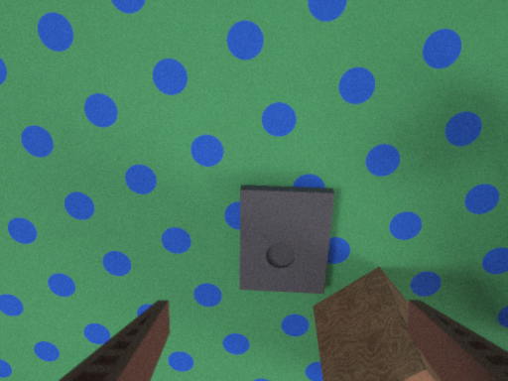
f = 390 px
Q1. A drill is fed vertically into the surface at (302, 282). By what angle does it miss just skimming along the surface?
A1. 90°

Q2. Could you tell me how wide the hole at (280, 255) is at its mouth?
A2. 2cm

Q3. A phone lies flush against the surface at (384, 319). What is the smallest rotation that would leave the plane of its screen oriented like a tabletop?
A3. 90°

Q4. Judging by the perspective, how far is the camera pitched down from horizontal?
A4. 68°

